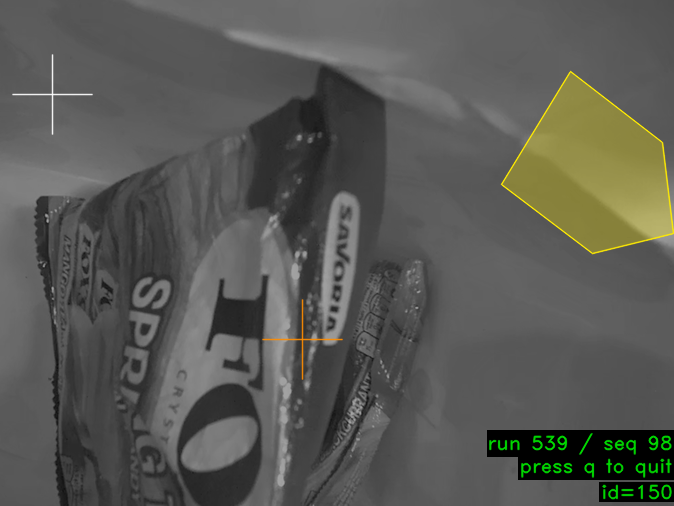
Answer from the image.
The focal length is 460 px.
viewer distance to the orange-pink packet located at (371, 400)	202 millimetres.
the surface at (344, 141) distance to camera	69 millimetres.
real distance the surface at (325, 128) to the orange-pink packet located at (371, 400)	156 millimetres.
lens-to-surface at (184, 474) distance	73 millimetres.
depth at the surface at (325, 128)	68 millimetres.
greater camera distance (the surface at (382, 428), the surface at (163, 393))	The surface at (382, 428).
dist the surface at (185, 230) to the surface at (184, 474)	41 millimetres.
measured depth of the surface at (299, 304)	70 millimetres.
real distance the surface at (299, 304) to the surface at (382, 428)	156 millimetres.
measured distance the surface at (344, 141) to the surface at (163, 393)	52 millimetres.
